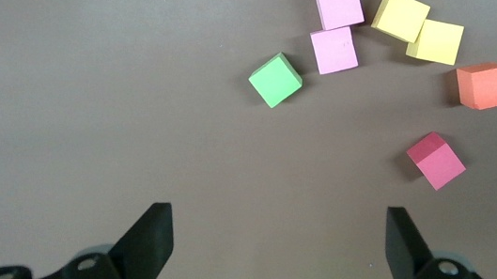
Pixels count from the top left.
In terms of the image's left and right, which way does the green block near (275, 79) go to reach the yellow block near (400, 15)?
Answer: right
For the light pink block near (340, 8) to end up horizontally centred in the image, which way sideways does it need to move?
Answer: left
Taking the light pink block near (340, 8) as the reference point, is the orange block near (484, 84) to the right or to the left in the picture?
Answer: right
